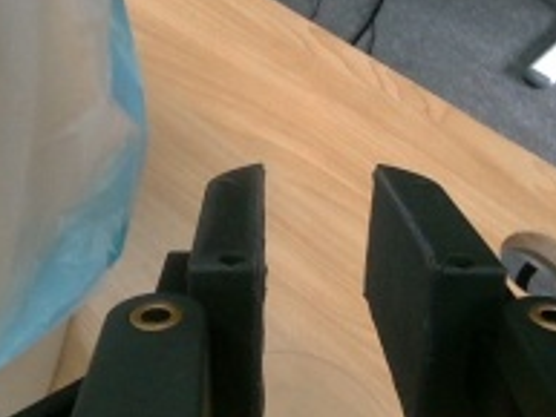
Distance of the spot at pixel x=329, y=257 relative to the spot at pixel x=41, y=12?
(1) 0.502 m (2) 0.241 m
(2)

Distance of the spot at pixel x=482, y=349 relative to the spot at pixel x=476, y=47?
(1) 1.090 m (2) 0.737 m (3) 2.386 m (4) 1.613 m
(4)

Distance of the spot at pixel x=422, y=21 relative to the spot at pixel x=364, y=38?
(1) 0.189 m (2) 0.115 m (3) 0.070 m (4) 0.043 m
(1)

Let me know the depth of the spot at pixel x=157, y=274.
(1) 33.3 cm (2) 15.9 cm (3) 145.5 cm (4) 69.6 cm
(1)

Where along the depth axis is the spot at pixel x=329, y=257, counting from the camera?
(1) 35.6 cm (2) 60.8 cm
(1)

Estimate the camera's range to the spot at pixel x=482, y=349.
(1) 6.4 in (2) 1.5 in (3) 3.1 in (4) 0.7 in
(3)

